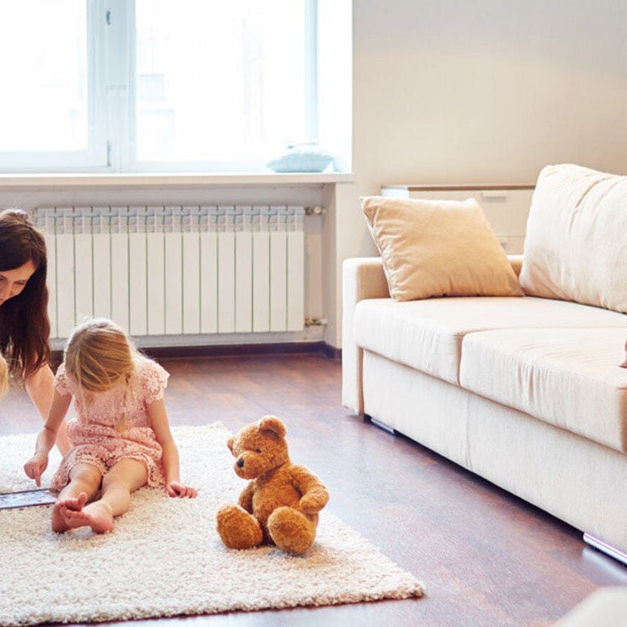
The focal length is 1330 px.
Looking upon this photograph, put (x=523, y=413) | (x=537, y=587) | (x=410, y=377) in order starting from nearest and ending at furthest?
(x=537, y=587), (x=523, y=413), (x=410, y=377)

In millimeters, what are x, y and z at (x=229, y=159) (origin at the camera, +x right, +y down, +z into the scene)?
(-385, -700, 6031)

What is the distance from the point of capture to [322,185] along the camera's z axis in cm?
593

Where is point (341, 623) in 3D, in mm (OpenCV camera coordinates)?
(51, 566, 2460)

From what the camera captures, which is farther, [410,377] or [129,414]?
[410,377]

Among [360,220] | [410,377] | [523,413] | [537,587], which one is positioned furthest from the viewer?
[360,220]

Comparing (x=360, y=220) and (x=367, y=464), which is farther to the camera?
(x=360, y=220)

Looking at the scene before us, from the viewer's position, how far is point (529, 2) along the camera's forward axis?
5827 millimetres

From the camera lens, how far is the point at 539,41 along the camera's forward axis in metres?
5.86

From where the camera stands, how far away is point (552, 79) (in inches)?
232

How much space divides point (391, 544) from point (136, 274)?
2939 mm

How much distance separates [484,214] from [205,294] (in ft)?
4.25

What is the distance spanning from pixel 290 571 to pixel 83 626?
48cm

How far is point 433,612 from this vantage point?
2534 mm

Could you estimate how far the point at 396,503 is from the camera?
340cm

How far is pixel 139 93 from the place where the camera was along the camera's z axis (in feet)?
19.3

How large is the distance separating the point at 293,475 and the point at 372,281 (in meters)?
1.66

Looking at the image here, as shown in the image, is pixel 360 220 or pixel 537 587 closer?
pixel 537 587

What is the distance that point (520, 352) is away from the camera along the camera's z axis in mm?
3241

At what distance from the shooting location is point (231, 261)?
5.81m

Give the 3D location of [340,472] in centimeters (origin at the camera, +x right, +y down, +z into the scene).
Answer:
(7, 44, 373)

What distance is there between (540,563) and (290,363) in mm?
3014

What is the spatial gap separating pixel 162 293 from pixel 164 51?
1.10 m
